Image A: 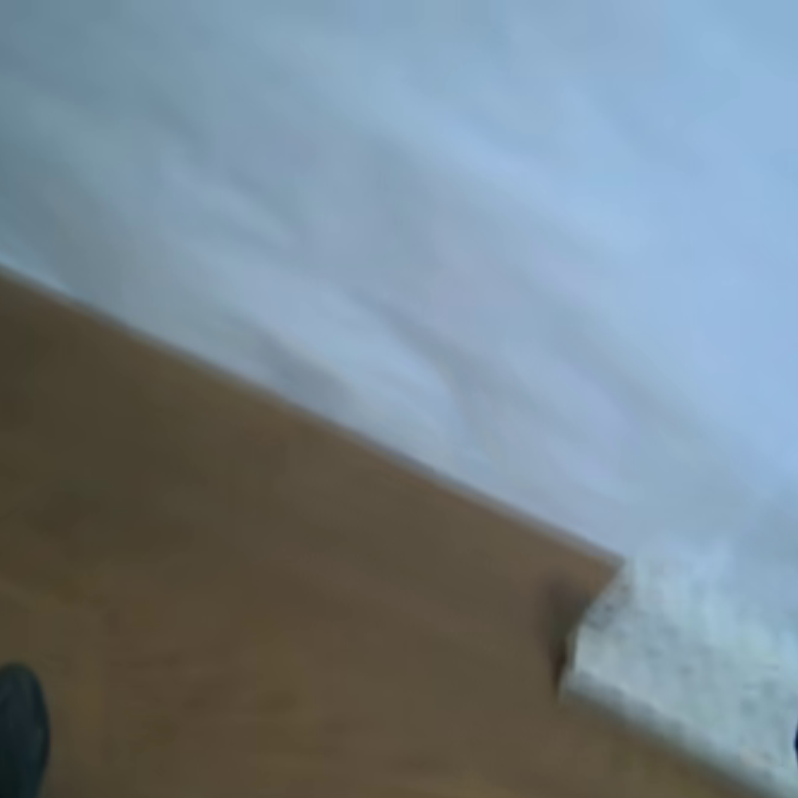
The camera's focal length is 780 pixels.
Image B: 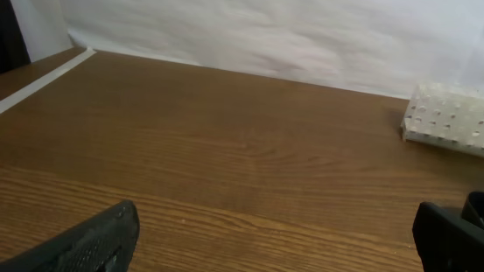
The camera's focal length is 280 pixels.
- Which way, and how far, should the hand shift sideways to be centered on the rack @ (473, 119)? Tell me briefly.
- Maybe 29.4 cm to the right.
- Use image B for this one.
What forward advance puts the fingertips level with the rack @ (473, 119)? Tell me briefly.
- Roughly 31.7 cm.
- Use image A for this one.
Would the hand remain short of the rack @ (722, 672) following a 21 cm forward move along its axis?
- yes
